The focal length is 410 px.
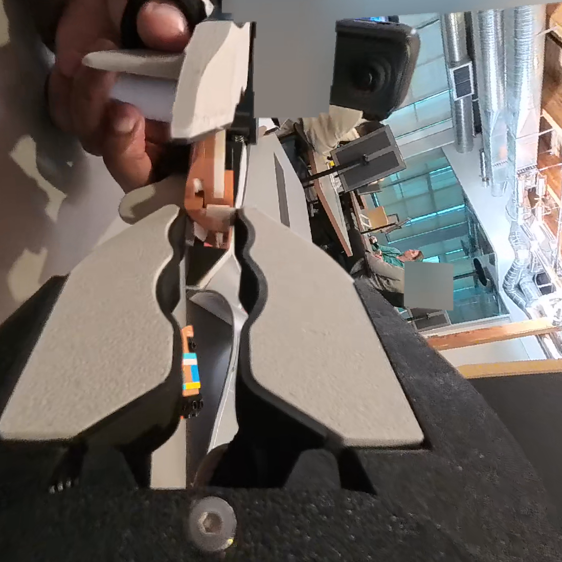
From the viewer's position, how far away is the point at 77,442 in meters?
0.061

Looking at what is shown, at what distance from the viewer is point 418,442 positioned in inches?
2.81

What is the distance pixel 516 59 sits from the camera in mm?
4904

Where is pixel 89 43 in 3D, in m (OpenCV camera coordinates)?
(-0.102, -0.127, 0.192)

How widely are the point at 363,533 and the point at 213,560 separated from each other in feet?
0.060

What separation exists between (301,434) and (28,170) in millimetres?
195

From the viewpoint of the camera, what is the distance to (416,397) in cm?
7.8

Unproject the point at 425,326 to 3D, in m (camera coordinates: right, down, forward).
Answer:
(1.273, 0.378, 4.166)

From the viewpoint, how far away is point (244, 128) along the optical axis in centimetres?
20.5

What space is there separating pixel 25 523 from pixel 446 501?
55 mm

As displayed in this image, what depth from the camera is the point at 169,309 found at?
0.103m

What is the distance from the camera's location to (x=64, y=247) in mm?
202

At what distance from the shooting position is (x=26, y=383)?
6.6 cm

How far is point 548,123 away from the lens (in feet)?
17.885

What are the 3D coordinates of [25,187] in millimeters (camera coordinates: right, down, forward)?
(-129, -47, 184)
